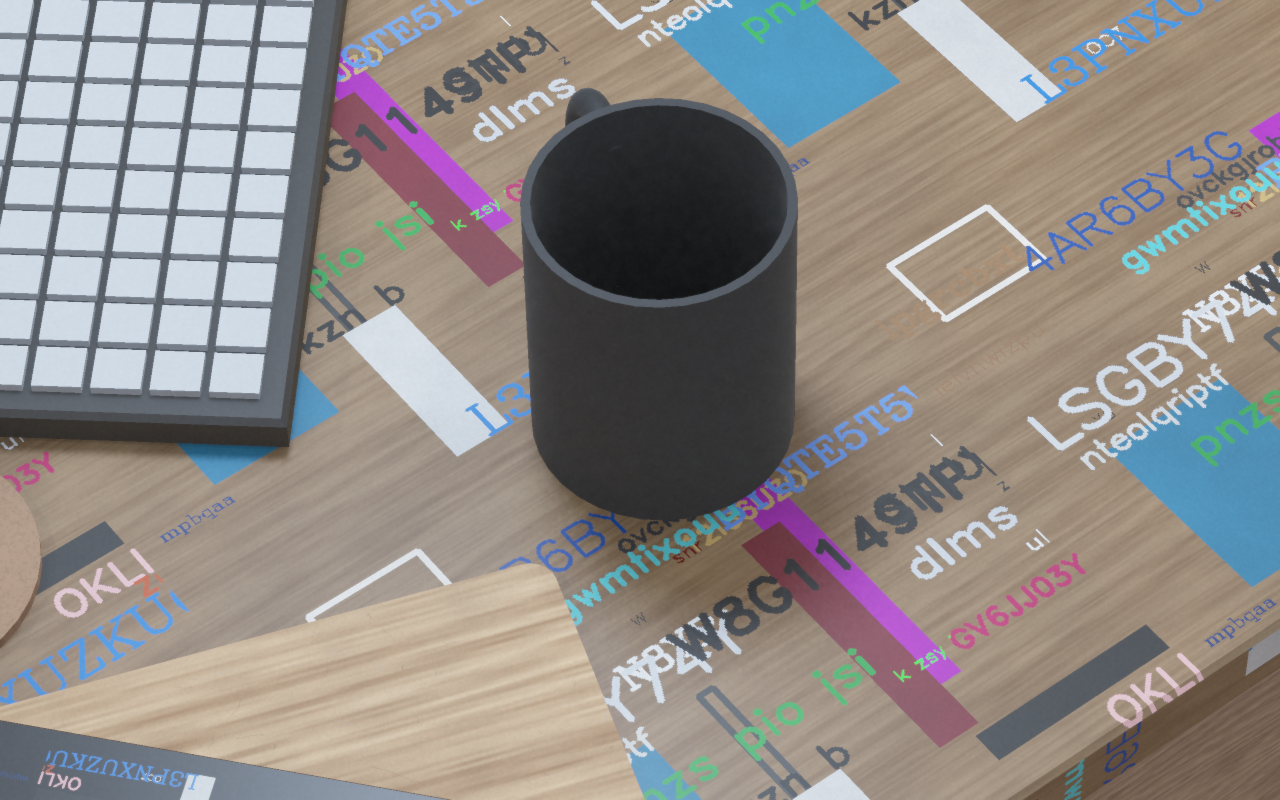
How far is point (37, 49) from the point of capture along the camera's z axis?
1.657 meters

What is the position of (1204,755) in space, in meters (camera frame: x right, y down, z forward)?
(0.297, 0.187, 2.589)

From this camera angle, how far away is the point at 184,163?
162.4 cm

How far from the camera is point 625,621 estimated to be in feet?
5.003

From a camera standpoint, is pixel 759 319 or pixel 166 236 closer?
pixel 759 319

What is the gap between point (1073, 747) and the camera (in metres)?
1.493

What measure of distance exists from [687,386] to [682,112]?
87 mm

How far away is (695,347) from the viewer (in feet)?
4.872

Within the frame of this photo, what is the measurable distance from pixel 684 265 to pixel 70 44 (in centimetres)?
23.4

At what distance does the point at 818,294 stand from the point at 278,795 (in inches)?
11.02

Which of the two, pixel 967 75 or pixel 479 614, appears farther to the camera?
pixel 967 75

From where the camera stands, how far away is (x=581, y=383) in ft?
4.950

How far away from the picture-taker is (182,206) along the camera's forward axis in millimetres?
1612

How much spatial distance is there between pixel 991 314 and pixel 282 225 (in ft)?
0.764

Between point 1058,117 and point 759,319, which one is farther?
point 1058,117

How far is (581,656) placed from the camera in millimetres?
1513

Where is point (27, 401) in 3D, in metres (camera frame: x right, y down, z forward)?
(-0.195, 0.000, 1.566)

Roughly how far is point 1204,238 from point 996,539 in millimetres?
144

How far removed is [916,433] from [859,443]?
0.061 feet

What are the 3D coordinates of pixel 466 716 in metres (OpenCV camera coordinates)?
(-0.053, 0.096, 1.500)

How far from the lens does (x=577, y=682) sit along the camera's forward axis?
4.945 ft
